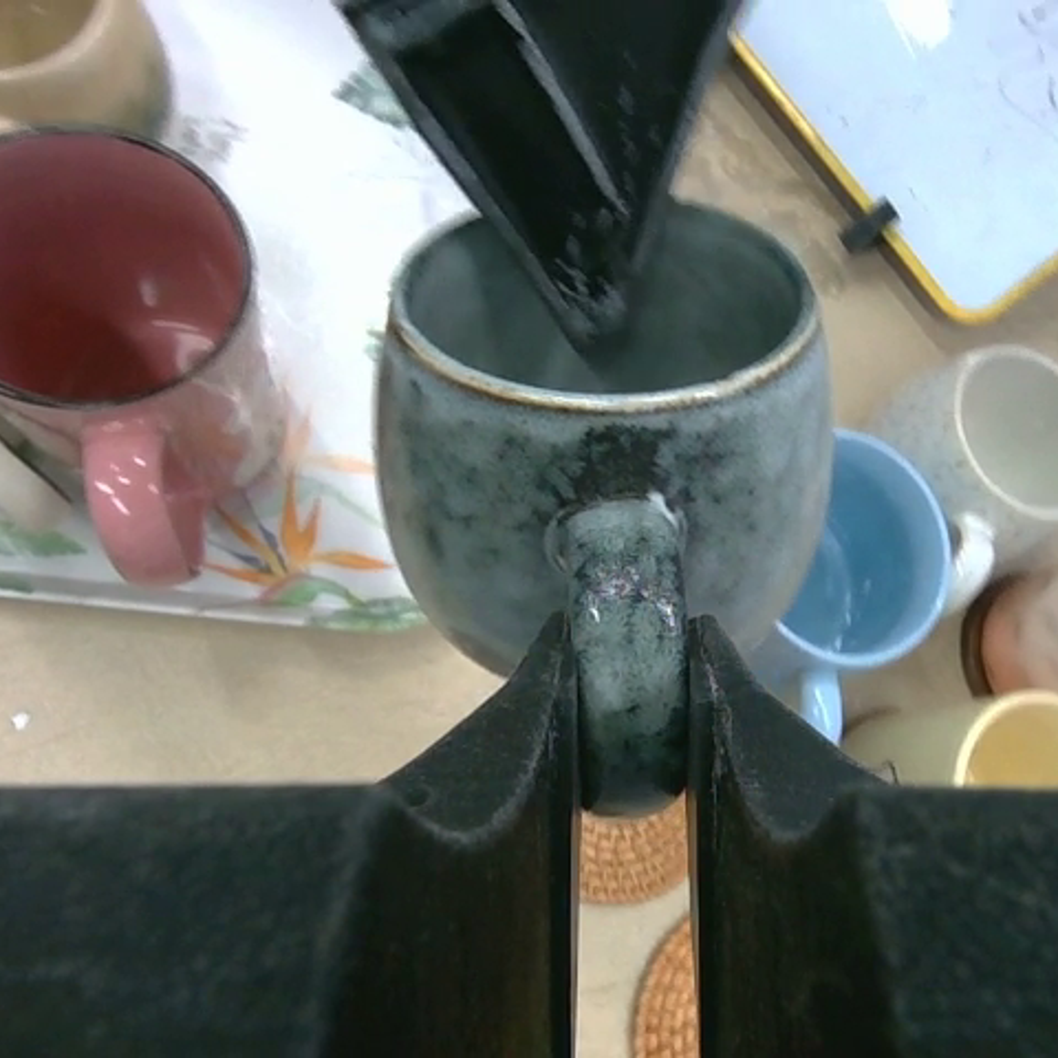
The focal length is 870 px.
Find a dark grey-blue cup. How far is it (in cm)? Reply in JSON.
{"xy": [638, 486], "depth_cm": 13.8}
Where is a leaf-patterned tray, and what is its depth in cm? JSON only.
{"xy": [285, 111], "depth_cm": 39.5}
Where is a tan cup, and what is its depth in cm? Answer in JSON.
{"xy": [98, 82], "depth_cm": 29.1}
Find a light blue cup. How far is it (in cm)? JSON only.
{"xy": [867, 605], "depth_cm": 38.2}
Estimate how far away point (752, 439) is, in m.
0.144
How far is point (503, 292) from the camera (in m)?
0.188
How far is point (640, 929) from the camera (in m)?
0.351
